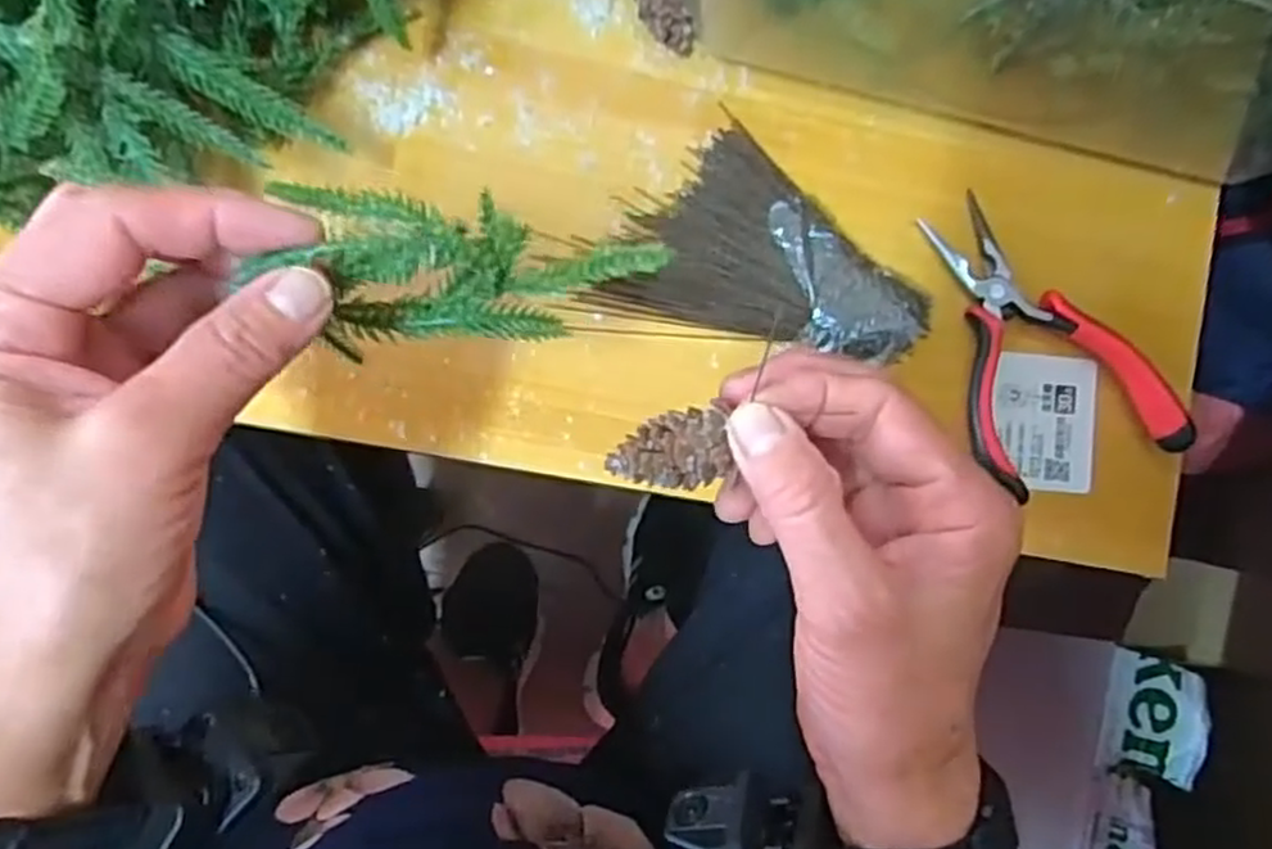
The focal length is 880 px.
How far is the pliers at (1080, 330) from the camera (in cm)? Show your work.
Opposite edges: (921, 219), (1168, 452)
Physical size across the view ≈ 14.5 cm
Apparent size = √((1168 − 921)² + (452 − 219)²) = 340 px
Depth = focal length × physical size ÷ apparent size = 880 × 14.5 ÷ 340 = 37.5 cm
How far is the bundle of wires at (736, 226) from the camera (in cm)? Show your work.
Opposite edges: (697, 150), (912, 349)
Physical size across the view ≈ 12.0 cm
Apparent size = √((912 − 697)² + (349 − 150)²) = 293 px
Depth = focal length × physical size ÷ apparent size = 880 × 12.0 ÷ 293 = 36.0 cm
